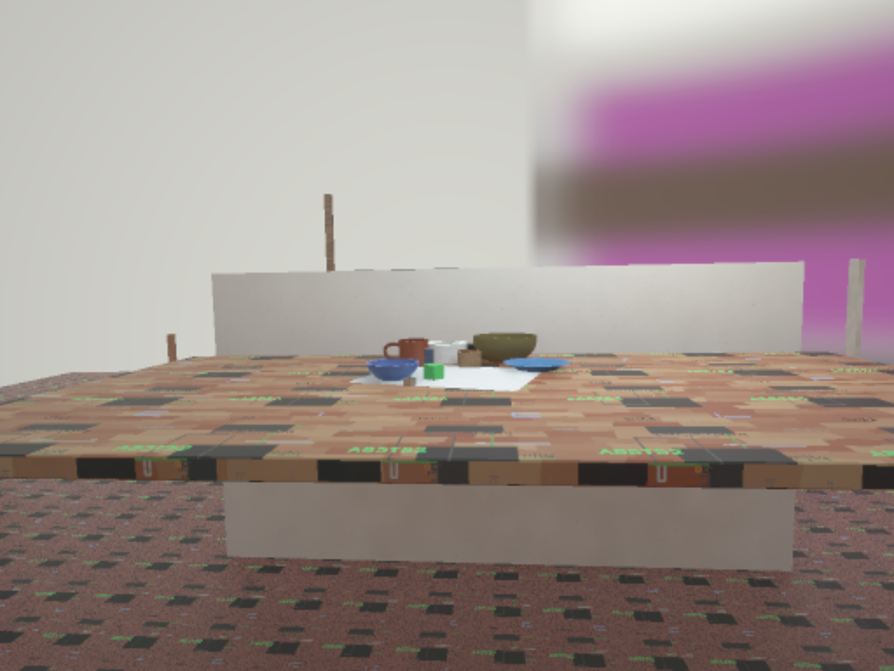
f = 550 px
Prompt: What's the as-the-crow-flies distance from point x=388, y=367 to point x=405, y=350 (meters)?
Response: 0.217 metres

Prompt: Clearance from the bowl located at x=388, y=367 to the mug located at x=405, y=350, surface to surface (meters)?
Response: 0.106 metres

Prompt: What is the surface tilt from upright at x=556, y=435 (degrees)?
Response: 90 degrees

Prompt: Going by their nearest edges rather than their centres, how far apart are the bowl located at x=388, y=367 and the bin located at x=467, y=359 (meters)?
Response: 0.144 metres

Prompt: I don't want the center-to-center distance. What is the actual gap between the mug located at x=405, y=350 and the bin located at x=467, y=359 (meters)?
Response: 0.068 metres

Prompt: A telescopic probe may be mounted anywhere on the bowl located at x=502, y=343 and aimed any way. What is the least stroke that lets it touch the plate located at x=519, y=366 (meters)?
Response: 0.020 metres

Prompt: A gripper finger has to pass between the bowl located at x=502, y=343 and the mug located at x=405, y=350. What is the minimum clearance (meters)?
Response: 0.117 metres

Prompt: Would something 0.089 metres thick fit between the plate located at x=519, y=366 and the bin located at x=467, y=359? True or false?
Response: false

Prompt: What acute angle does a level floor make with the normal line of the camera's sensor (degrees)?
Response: 5 degrees

